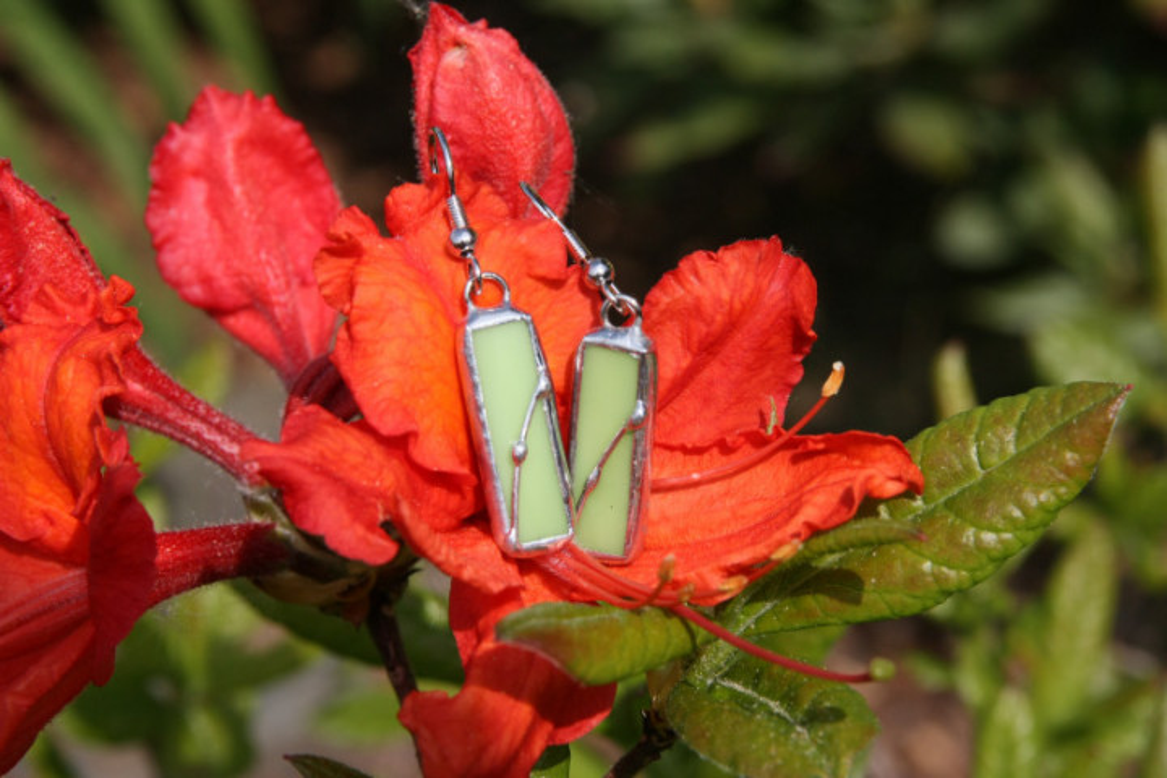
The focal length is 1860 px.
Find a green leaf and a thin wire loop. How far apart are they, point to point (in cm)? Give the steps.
Green leaf: pixel (952, 512), depth ≈ 20.0 cm
Thin wire loop: pixel (456, 209), depth ≈ 20.1 cm
Offset in the image plane ≈ 6.2 cm
Depth offset = 20.1 - 20.0 = 0.1 cm
Total distance = √(offset in the image plane² + depth offset²) = √(6.2² + 0.1²) = 6.2 cm
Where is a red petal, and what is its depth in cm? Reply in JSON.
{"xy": [765, 504], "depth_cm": 20.5}
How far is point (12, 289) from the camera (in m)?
0.21
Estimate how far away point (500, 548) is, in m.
0.20
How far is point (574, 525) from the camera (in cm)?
20.1
